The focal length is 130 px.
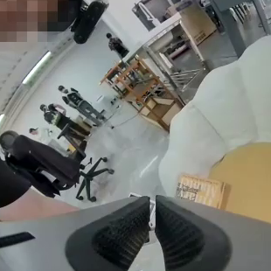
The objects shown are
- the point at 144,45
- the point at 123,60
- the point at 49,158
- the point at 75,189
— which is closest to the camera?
the point at 144,45

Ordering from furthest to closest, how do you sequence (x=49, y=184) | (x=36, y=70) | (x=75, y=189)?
(x=36, y=70) > (x=75, y=189) > (x=49, y=184)

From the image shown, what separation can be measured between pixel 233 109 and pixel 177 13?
3.517 feet

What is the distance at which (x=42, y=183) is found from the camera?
1302mm

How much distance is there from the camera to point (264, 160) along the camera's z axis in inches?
13.49

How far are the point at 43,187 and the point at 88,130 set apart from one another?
3010 millimetres

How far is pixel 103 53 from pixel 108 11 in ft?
9.539

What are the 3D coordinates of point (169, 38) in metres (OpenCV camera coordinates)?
(0.298, -0.905, 1.020)

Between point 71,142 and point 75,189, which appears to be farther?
point 75,189

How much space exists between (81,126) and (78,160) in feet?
9.727

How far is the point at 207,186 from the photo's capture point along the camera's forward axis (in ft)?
1.334

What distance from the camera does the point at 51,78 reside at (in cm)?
386.1

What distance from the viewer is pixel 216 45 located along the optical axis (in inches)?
45.59

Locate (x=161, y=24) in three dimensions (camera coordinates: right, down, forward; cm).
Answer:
(19.2, -93.4, 89.6)

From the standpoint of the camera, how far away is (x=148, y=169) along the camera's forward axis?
1.184m

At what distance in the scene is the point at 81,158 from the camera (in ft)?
4.992

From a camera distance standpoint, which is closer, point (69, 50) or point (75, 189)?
point (75, 189)

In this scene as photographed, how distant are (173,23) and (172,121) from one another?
96.0 cm

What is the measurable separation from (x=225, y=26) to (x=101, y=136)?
301.5 cm

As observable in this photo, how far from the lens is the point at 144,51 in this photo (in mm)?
1061

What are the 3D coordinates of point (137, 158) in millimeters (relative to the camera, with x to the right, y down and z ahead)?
(22, 254, 1439)

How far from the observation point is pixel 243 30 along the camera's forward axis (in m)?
0.935

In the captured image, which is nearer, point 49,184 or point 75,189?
point 49,184
